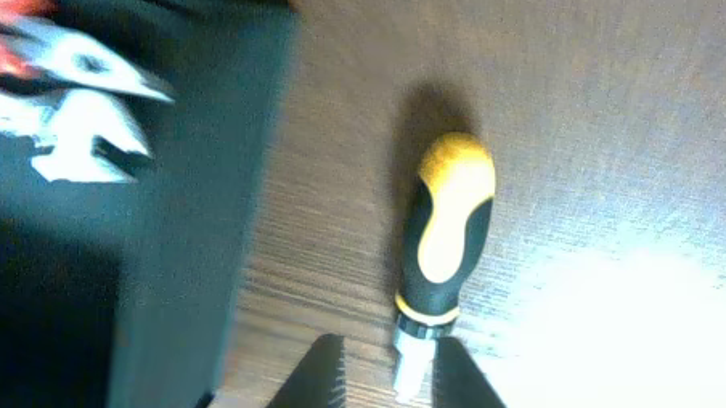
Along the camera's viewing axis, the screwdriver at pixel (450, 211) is 17.2 centimeters out.
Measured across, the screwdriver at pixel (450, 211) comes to 2.3 centimeters.
